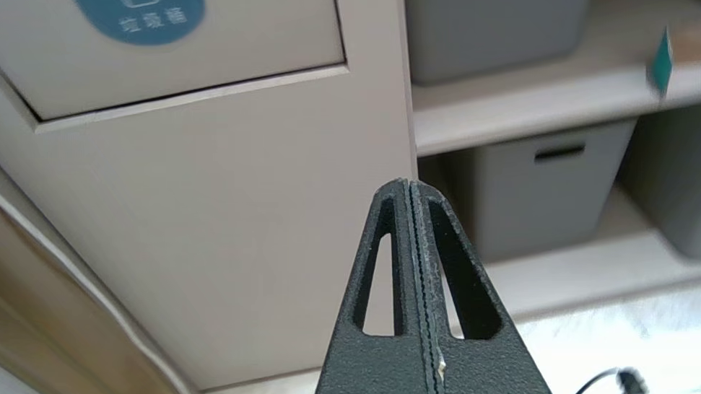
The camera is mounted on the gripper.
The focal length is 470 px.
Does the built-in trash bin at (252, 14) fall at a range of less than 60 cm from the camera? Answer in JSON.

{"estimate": true}

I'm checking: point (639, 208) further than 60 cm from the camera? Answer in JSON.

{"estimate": true}

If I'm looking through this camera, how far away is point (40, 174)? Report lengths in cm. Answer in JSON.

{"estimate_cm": 48.1}

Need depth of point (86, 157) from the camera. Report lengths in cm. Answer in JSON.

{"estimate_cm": 47.4}

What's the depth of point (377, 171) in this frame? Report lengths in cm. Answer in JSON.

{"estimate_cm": 52.9}

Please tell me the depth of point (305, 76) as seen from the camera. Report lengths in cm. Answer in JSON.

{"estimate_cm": 44.8}

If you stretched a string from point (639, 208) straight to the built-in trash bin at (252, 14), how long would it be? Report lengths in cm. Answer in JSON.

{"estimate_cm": 83.9}

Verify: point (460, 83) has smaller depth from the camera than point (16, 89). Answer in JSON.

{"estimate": false}

